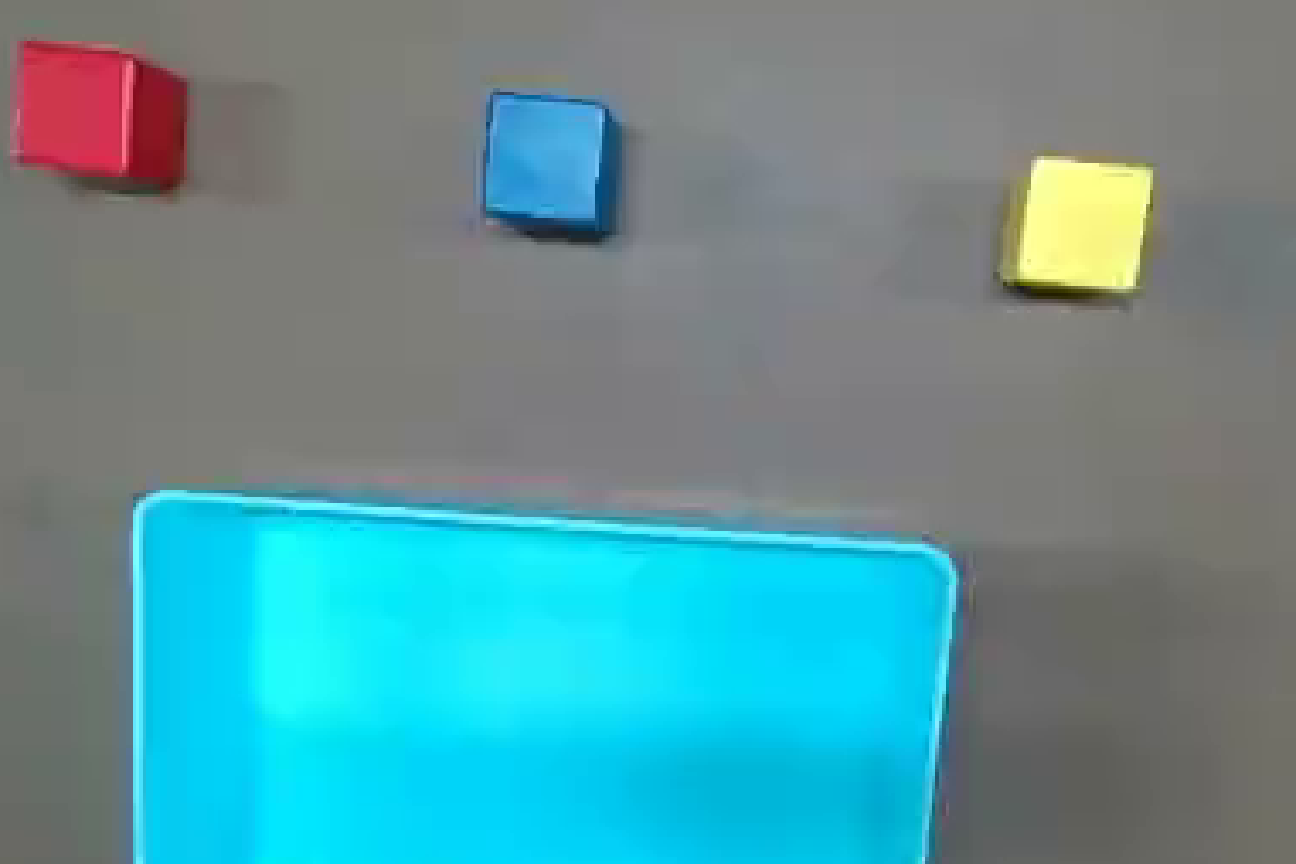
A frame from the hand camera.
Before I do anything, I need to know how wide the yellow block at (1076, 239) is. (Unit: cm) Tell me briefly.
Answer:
Best guess: 5.3 cm.
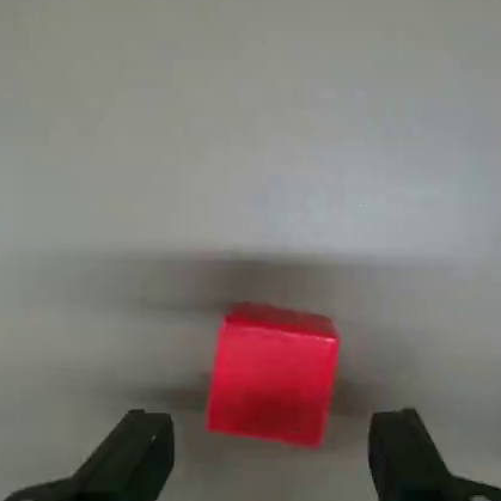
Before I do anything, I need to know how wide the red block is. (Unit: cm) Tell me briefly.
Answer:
Best guess: 4.9 cm.
